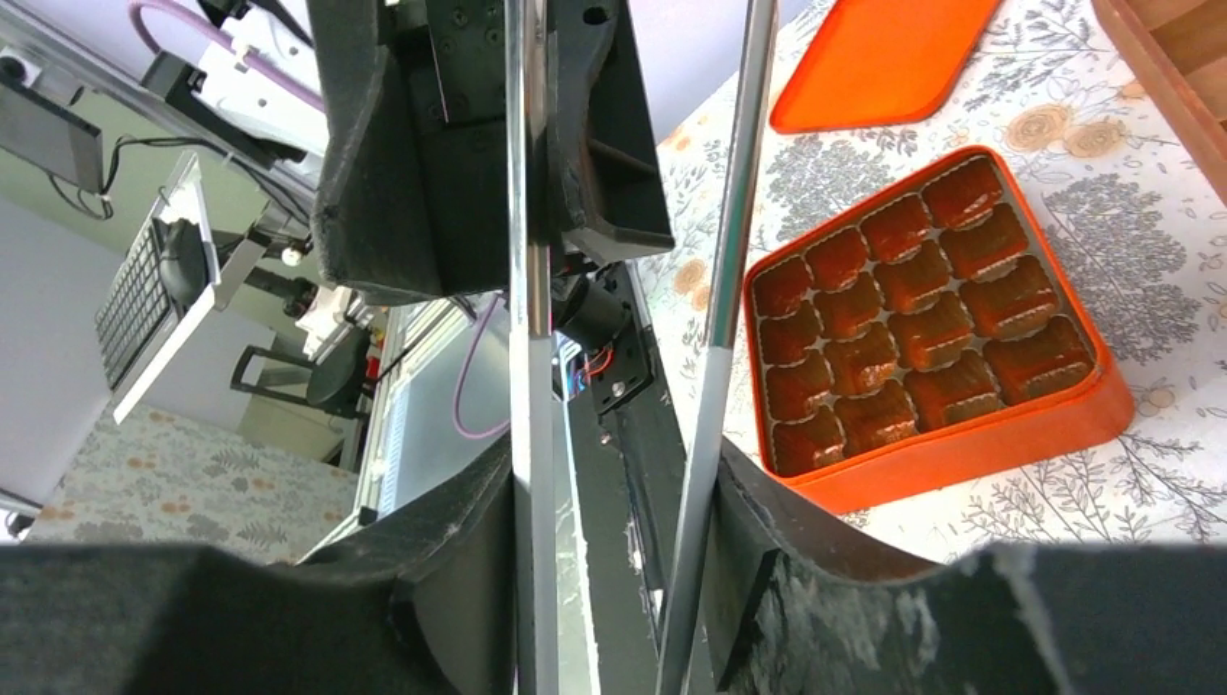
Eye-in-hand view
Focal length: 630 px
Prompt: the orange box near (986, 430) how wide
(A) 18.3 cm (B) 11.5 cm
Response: A

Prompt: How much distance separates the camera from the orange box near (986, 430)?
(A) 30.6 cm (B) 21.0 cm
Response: A

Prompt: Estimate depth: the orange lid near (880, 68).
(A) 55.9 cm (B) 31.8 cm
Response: A

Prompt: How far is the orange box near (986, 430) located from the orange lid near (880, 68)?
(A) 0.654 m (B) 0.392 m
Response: B

